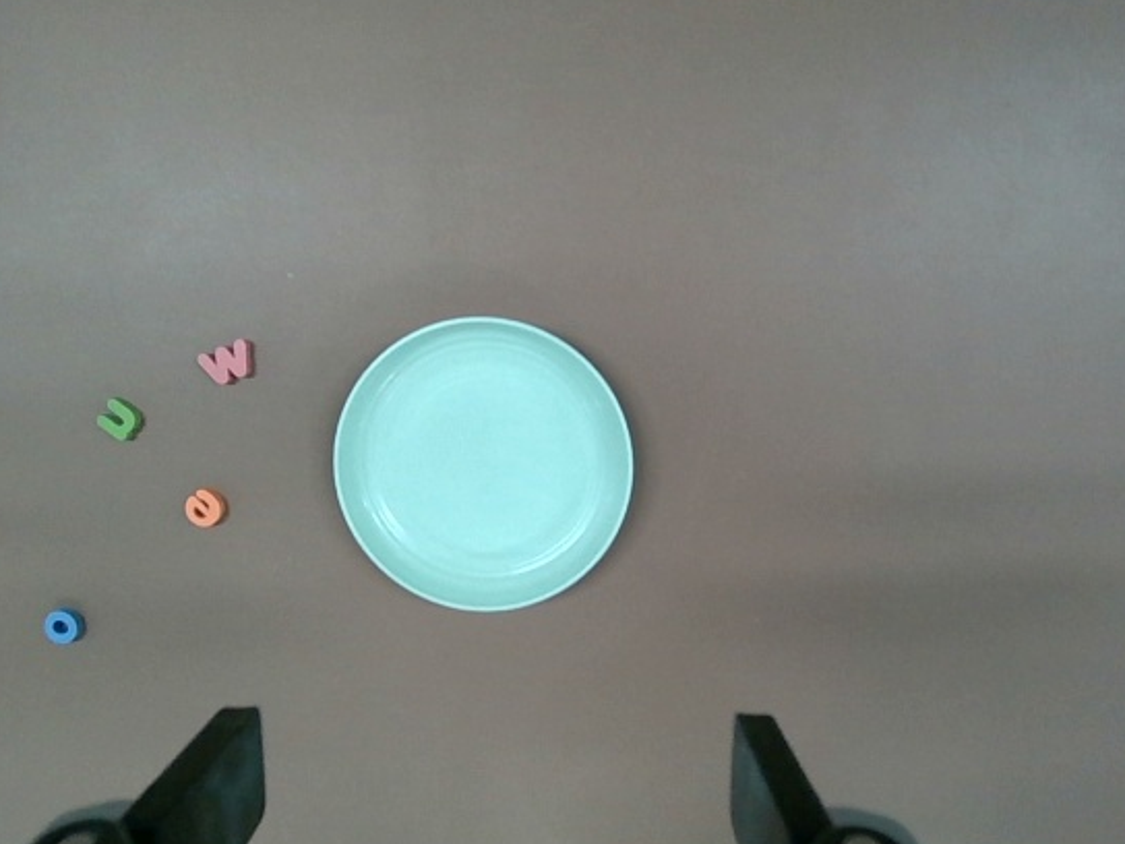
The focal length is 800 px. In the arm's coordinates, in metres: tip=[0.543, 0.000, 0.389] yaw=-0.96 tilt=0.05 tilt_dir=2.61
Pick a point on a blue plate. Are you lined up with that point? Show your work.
Blue plate: at (480, 456)
Spot straight below the gripper: (562, 449)
Offset right in the picture ~ -0.057 m
Offset up in the picture ~ -0.004 m
Picture right, in the arm's axes = (cos(yaw), sin(yaw)) = (cos(-0.96), sin(-0.96)) = (0.574, -0.819)
Picture up, in the arm's axes = (-sin(yaw), cos(yaw)) = (0.819, 0.574)
Move = offset right * picture right + offset up * picture up = -0.057 * (0.574, -0.819) + (-0.004) * (0.819, 0.574) = (-0.036, 0.044) m
Goal = tip + move = (0.543, 0.000) + (-0.036, 0.044) = (0.507, 0.044) m
Distance to move = sqrt((-0.036)**2 + 0.044**2) = 0.057 m
Lined up (within 0.02 m)? 0.057 >= 0.02, so no
